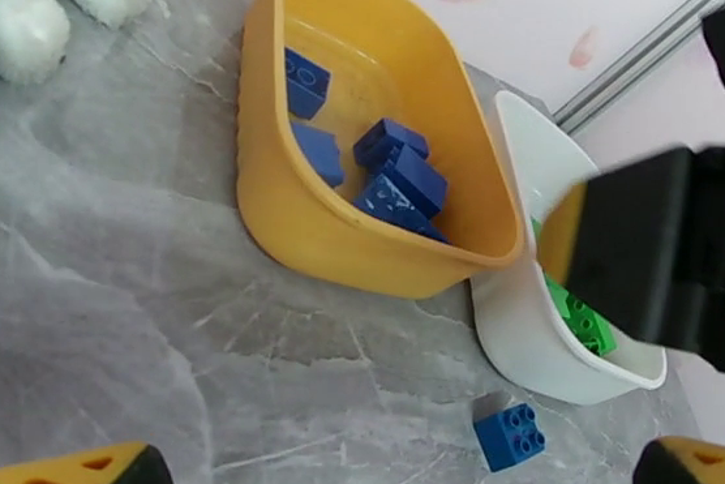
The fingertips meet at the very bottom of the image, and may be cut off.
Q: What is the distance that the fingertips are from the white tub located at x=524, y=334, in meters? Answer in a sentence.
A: The distance separating the white tub located at x=524, y=334 from the fingertips is 0.225 meters.
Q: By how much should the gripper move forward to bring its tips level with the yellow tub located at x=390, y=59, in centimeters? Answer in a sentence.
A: Looking down the gripper's axis, the fingertips are behind the yellow tub located at x=390, y=59 by 38.2 centimeters.
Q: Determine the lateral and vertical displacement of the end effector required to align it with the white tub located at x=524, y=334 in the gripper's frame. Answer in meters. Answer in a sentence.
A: The sideways and vertical offset from the gripper's axis to the white tub located at x=524, y=334 is 0.066 meters right and 0.120 meters down.
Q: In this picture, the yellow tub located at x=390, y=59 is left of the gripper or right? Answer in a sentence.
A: Aligning the TCP with the yellow tub located at x=390, y=59 requires a shift to the left.
